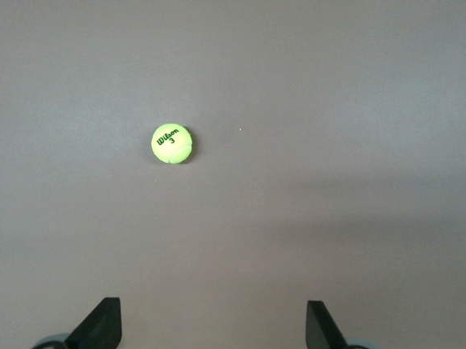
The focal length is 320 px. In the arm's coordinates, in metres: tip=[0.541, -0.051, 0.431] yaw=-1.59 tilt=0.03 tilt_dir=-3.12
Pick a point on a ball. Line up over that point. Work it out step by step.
Ball: pixel (172, 138)
Where the gripper would land: (228, 205)
Error right in the picture ≈ -0.087 m
Error up in the picture ≈ 0.120 m
Picture right, in the arm's axes = (cos(yaw), sin(yaw)) = (cos(-1.59), sin(-1.59)) = (-0.019, -1.000)
Picture up, in the arm's axes = (-sin(yaw), cos(yaw)) = (1.000, -0.019)
Move = error right × picture right + error up × picture up = -0.087 × (-0.019, -1.000) + 0.120 × (1.000, -0.019) = (0.122, 0.085) m
Target = tip + move = (0.541, -0.051) + (0.122, 0.085) = (0.663, 0.034) m
Distance to move = √(0.122² + 0.085²) = 0.149 m
Lined up before moving (within 0.02 m)? 0.149 ≥ 0.02, so no
